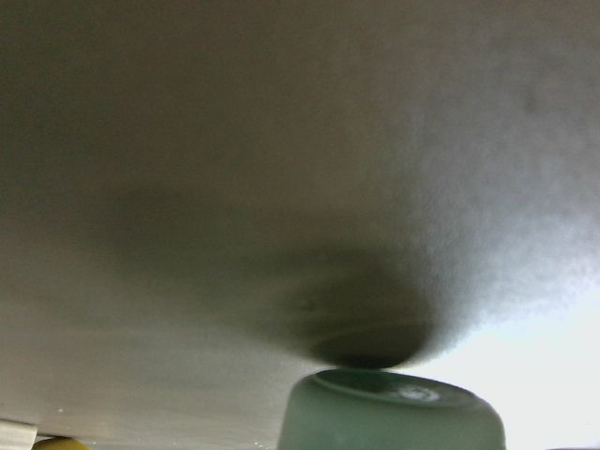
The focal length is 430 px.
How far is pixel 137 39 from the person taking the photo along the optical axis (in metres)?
0.037

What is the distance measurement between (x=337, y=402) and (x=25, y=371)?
0.395 ft

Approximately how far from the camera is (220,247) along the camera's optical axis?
7.0 centimetres

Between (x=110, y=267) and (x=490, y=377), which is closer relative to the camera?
(x=110, y=267)

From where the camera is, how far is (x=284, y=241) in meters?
0.068

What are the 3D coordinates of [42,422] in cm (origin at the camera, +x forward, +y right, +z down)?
(30.0, -18.0, 13.8)

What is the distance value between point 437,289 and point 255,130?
0.173ft

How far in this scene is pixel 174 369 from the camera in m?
0.147

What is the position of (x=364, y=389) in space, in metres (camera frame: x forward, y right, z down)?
(0.108, 0.016, 0.041)

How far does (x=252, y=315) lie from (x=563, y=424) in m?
0.253

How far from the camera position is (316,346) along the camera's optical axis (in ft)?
0.388

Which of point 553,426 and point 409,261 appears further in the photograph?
point 553,426

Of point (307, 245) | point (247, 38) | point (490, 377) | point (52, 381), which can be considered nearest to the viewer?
point (247, 38)

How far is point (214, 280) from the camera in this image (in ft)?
0.268

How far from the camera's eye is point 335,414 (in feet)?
0.339

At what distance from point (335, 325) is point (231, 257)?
0.133ft

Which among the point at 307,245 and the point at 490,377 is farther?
the point at 490,377

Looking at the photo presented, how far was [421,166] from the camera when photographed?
0.051 m

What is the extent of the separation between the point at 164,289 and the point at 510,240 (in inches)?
2.47

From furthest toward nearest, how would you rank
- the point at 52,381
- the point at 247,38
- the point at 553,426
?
the point at 553,426
the point at 52,381
the point at 247,38

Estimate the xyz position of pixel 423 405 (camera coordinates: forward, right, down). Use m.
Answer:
(0.100, 0.028, 0.042)

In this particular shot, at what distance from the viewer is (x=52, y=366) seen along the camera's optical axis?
0.146 m

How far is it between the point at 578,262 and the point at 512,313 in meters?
0.025
